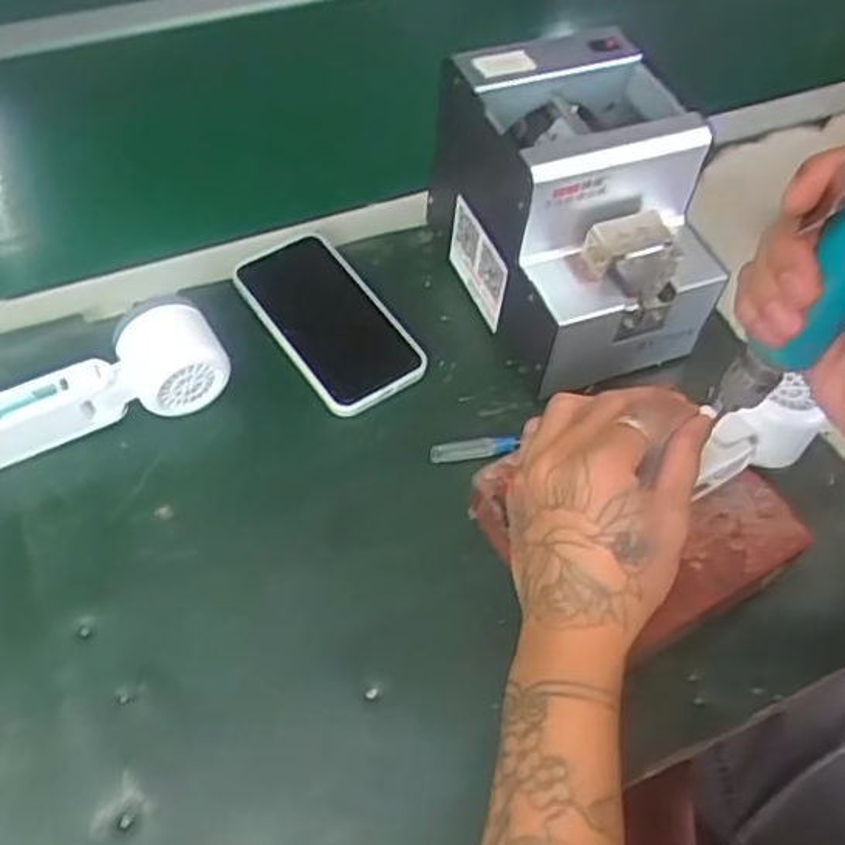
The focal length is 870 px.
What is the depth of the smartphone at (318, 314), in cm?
59.6
